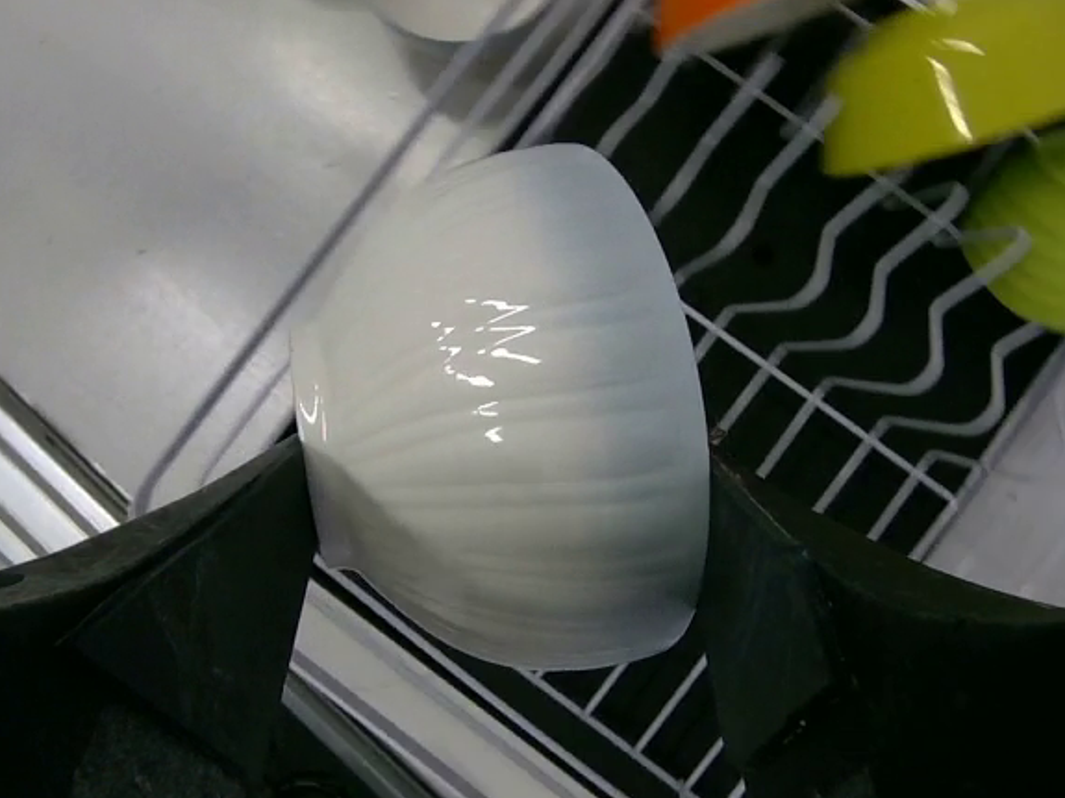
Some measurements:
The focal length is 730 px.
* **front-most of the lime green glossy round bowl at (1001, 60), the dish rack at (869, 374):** the lime green glossy round bowl
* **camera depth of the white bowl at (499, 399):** 11.9 centimeters
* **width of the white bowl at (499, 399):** 7.1 centimeters
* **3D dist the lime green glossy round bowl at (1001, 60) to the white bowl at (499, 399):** 24.9 centimeters
